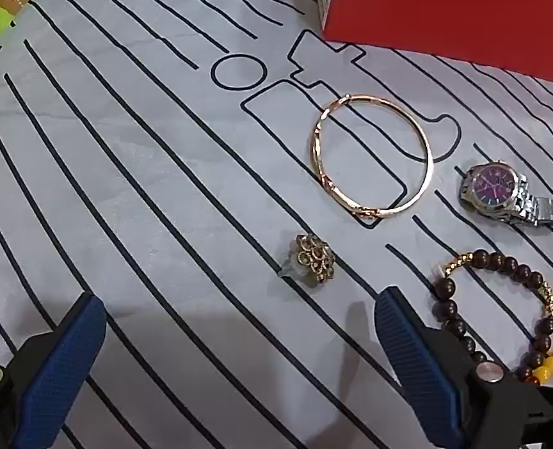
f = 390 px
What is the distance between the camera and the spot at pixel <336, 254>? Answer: Approximately 0.143 metres.
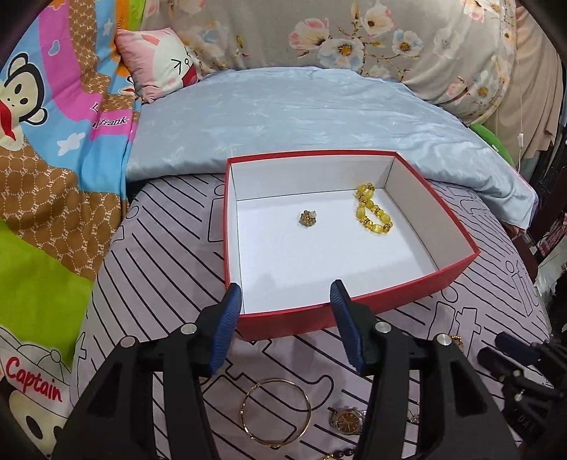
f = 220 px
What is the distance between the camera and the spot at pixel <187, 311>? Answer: Approximately 0.176 metres.
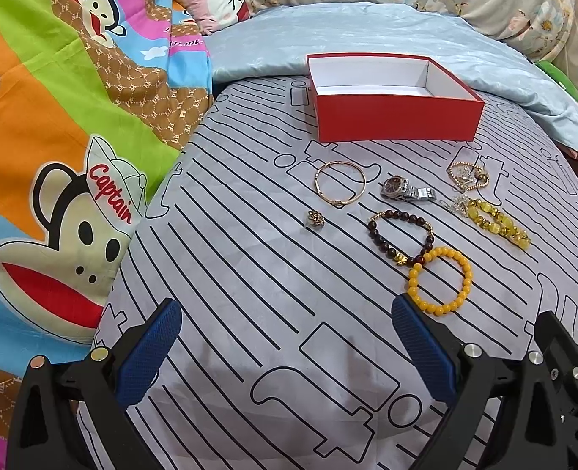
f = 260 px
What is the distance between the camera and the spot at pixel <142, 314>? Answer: Approximately 0.201 metres.
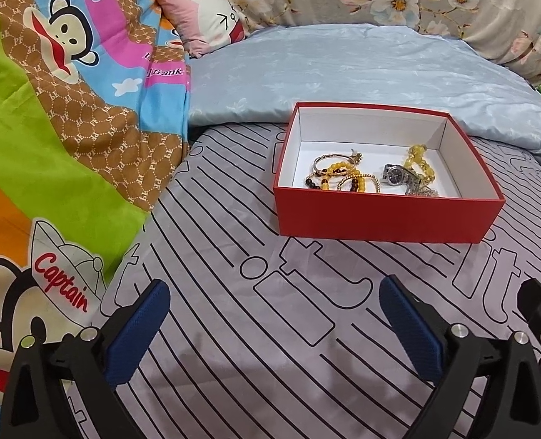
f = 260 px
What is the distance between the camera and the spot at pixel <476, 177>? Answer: Approximately 0.221 metres.
